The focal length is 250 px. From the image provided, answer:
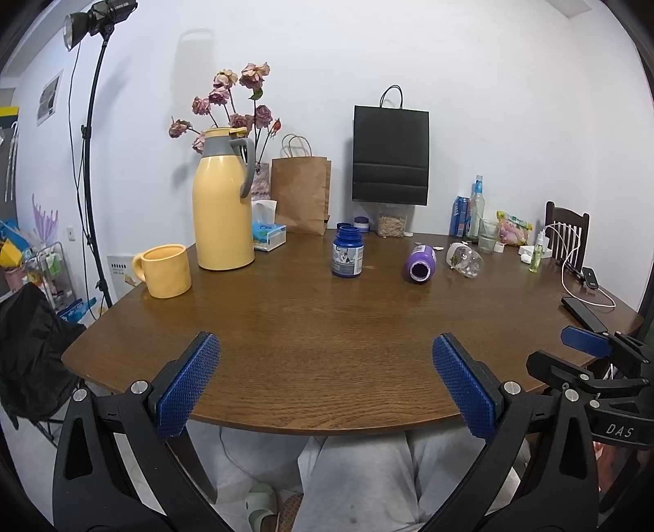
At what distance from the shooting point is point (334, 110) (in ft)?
2.585

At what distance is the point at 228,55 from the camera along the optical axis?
27.15 inches

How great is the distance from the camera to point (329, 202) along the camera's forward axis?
0.915 meters

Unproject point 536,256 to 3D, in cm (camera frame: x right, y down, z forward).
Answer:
(64.7, -1.2, 56.7)

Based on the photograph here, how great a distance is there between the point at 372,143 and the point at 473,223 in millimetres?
521

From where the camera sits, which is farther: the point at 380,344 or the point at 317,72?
the point at 317,72

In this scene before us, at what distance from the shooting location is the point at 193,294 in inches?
16.29

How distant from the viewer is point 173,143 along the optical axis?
2.682ft

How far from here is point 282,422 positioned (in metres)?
0.199

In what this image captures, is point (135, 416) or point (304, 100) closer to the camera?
point (135, 416)

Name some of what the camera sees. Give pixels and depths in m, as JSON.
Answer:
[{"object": "wooden table", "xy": [327, 327], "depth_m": 0.354}, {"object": "yellow mug", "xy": [165, 271], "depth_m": 0.378}, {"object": "yellow thermos jug", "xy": [222, 201], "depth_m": 0.471}]

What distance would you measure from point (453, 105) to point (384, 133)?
14.75 inches

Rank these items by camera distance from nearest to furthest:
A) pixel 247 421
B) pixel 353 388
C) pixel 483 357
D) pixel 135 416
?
1. pixel 135 416
2. pixel 247 421
3. pixel 353 388
4. pixel 483 357

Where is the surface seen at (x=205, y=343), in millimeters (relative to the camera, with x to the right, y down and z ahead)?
(-51, 35, 94)

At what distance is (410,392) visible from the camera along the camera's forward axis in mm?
237

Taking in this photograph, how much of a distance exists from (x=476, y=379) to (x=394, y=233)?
2.684ft

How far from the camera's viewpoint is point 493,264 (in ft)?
2.084

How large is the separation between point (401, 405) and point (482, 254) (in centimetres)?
69.4
